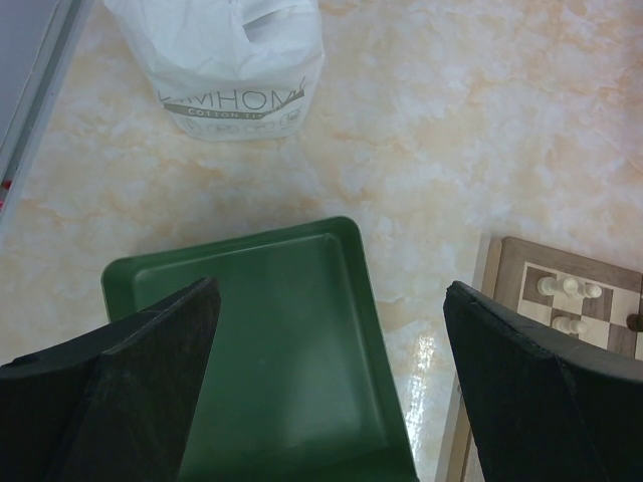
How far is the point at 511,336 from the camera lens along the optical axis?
0.093 m

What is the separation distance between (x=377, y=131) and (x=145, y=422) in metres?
0.326

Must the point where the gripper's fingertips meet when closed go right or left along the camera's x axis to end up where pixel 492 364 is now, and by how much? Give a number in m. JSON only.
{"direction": "right", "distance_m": 0.044}

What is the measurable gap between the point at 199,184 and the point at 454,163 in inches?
9.36

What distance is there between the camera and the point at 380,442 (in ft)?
1.074

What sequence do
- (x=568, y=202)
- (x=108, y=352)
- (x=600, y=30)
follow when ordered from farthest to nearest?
1. (x=600, y=30)
2. (x=568, y=202)
3. (x=108, y=352)

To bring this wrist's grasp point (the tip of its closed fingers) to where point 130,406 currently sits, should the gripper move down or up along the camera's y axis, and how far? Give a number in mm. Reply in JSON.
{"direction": "down", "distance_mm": 17}

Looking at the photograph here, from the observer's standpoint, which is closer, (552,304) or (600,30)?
(552,304)

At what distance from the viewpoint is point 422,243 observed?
0.362 meters

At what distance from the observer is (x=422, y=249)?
361mm

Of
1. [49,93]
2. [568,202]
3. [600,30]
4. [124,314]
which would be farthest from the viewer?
[600,30]

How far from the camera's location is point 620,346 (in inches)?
13.86

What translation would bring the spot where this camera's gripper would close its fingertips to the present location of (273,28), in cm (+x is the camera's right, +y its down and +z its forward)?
(-3.5, -15.6, 10.1)

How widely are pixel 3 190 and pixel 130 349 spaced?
1.240ft

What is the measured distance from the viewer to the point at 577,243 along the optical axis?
0.388 m

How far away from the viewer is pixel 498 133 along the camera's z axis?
391mm

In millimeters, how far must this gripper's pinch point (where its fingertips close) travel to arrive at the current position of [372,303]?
150

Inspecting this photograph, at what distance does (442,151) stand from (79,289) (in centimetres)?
34.0

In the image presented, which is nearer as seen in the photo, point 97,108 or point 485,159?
point 97,108

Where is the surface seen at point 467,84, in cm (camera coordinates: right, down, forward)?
(14.2, -15.8, 39.3)

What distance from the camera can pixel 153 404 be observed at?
0.317 ft

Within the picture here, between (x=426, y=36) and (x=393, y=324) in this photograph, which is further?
(x=426, y=36)

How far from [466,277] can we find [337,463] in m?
0.197

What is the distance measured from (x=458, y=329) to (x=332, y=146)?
10.20 inches

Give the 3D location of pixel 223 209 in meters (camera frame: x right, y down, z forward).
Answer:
(-0.088, -0.028, 0.336)

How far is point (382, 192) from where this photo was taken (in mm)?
362

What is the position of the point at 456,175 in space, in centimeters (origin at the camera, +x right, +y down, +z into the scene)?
(12.5, -6.4, 37.7)
